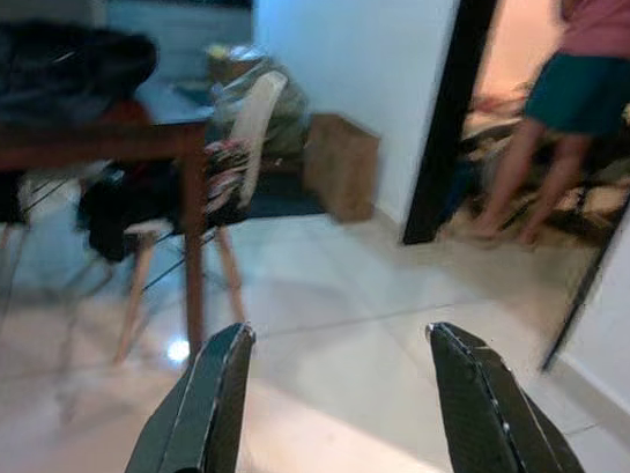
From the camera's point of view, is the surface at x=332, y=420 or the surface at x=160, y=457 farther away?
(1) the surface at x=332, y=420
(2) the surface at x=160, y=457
1
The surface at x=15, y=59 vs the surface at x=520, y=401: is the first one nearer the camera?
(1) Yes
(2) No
2
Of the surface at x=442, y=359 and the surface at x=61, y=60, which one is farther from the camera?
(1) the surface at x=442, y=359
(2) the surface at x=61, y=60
2
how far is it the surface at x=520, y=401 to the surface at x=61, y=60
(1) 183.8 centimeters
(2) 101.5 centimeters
2
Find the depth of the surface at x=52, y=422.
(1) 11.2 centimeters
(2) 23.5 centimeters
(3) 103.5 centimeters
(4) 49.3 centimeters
3
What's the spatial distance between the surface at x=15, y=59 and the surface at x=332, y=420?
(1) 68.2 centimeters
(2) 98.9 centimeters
2
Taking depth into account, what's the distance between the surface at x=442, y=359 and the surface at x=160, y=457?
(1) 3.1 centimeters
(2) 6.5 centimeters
2
